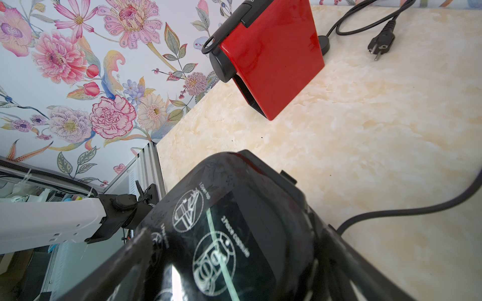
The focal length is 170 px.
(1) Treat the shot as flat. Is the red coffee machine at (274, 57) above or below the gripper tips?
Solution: Above.
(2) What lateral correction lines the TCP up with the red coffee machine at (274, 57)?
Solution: Right by 7.4 centimetres.
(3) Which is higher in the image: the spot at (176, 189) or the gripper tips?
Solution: The spot at (176, 189).
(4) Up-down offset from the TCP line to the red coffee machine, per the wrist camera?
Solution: Up by 8.3 centimetres.
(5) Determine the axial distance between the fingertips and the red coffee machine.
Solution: 30.9 centimetres.
